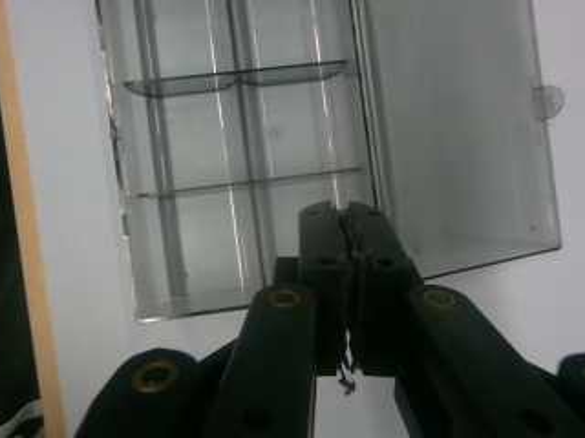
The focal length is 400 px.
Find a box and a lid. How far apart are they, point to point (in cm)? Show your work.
Box: pixel (214, 183), depth ≈ 23.1 cm
Lid: pixel (450, 137), depth ≈ 24.4 cm
Difference in the image plane ≈ 14.5 cm
Depth difference = 24.4 - 23.1 = 1.3 cm
Straight-line distance = √(difference in the image plane² + depth difference²) = √(14.5² + 1.3²) = 14.6 cm
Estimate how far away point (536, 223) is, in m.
0.249
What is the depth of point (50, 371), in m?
0.227
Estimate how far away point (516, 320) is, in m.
0.249
